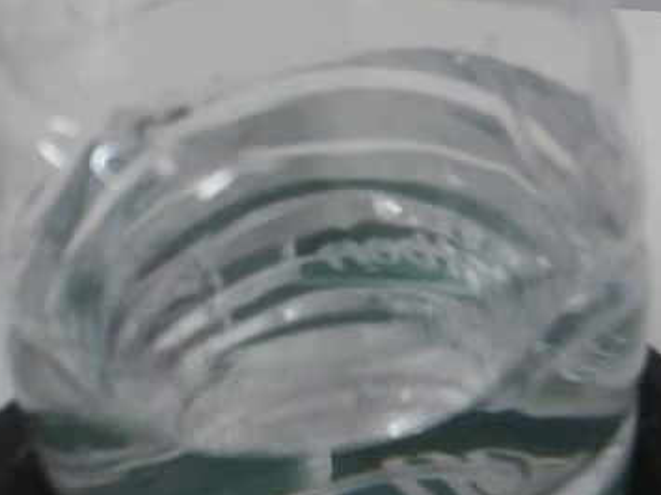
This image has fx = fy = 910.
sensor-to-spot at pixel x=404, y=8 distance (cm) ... 39.2
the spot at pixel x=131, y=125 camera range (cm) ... 33.9
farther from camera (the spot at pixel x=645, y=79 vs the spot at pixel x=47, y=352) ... spot at pixel x=645, y=79
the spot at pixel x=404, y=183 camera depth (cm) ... 28.3
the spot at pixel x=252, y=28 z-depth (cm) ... 39.6
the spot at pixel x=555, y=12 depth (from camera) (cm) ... 36.4
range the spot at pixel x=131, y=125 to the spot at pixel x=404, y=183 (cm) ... 11.4
